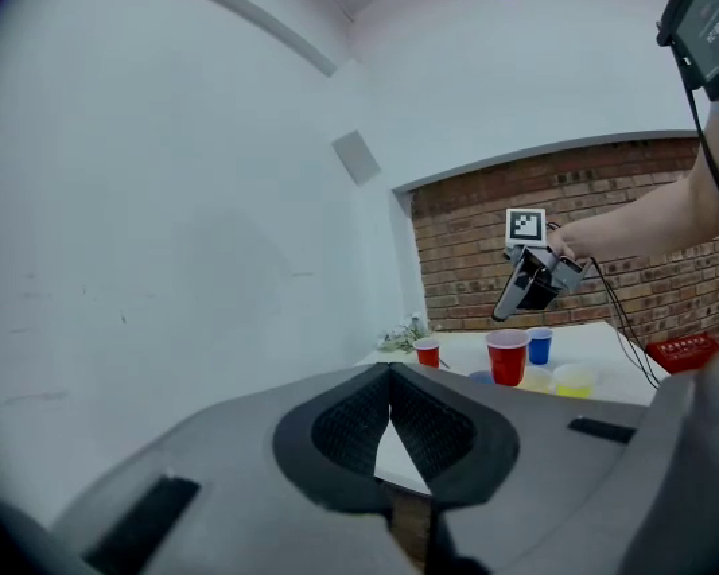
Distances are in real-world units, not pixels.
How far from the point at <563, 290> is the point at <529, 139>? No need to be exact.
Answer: ~69cm
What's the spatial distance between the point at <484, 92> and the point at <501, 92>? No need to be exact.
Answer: ~7cm
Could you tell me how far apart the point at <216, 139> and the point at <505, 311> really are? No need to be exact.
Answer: ~79cm
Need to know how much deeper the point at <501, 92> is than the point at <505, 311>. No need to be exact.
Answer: ~20cm
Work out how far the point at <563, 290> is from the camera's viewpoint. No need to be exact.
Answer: ~23cm
